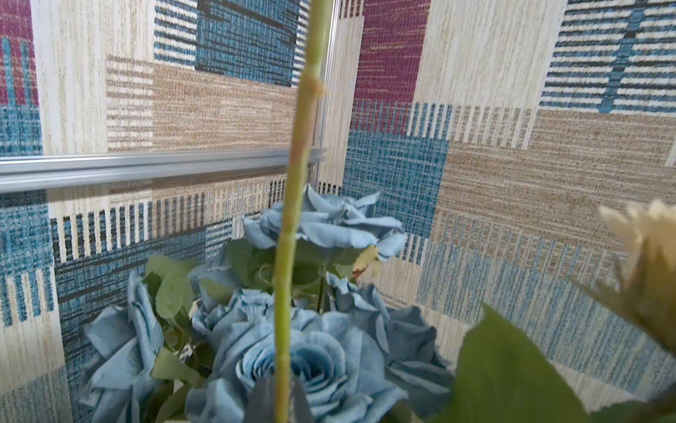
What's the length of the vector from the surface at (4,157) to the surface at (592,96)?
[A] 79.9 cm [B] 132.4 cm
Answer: A
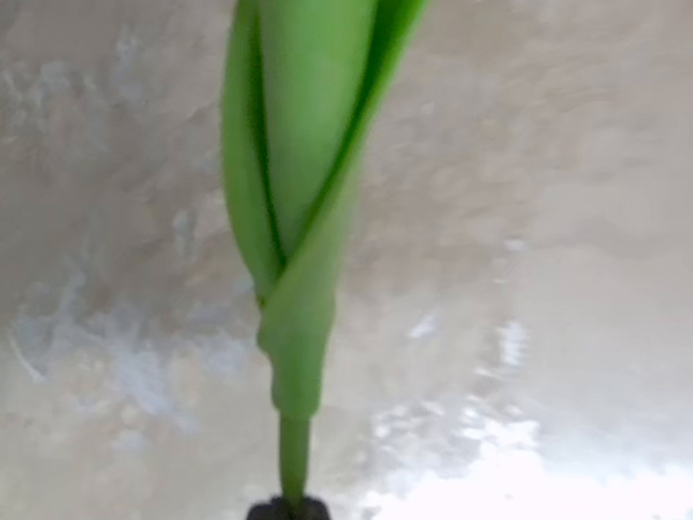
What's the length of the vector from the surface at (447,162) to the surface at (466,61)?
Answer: 2.0 cm.
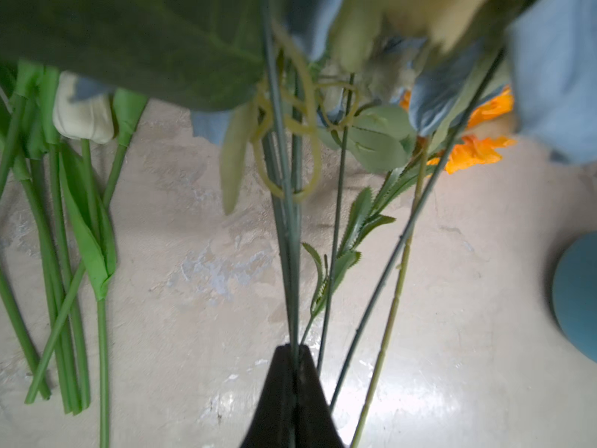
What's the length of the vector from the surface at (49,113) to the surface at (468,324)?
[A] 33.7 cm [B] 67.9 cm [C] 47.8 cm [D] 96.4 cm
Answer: A
